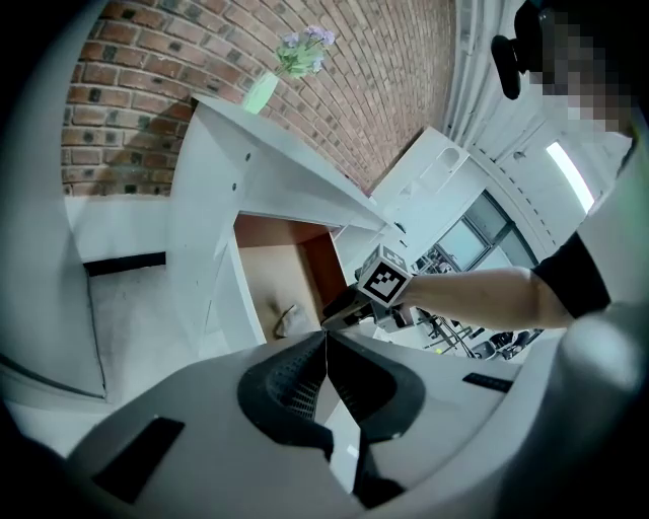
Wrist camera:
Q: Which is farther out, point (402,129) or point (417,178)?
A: point (417,178)
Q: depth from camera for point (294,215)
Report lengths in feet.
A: 0.8
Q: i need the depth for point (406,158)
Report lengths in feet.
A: 5.0
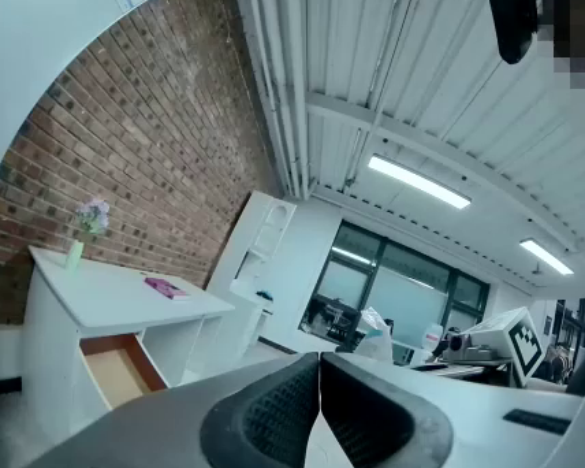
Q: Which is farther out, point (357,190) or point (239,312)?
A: point (357,190)
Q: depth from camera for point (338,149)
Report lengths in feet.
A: 9.4
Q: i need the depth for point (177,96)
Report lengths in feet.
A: 3.8
